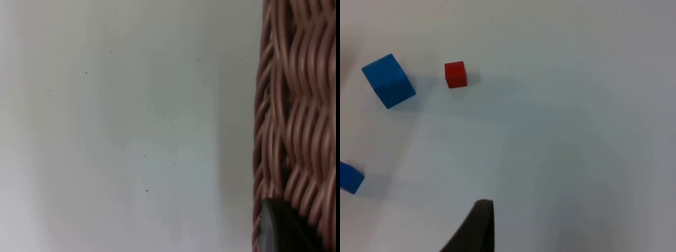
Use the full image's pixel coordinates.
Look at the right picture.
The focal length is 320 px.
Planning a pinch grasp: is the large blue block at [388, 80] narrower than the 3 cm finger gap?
nope

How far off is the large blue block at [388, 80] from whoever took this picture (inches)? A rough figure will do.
Approximately 18 in.

